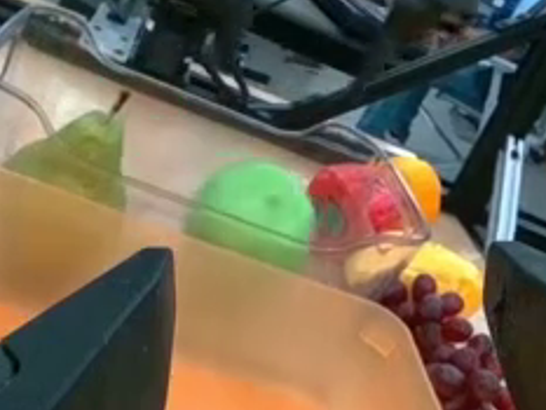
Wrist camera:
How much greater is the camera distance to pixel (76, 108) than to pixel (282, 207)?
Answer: Just about 18.5 centimetres.
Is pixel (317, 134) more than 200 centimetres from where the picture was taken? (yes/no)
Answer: No
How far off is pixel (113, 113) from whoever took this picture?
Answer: That's 64.8 centimetres.
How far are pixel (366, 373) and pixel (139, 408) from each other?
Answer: approx 33.4 centimetres
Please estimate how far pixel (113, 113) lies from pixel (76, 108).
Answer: Estimated: 3.2 centimetres.
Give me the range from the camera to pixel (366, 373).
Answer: The depth is 40.9 centimetres.
